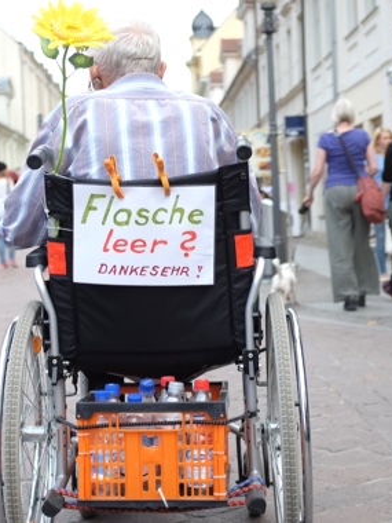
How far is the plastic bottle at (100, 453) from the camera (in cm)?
303.5
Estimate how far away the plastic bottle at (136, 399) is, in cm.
304.7
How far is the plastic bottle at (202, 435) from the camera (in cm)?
301.6
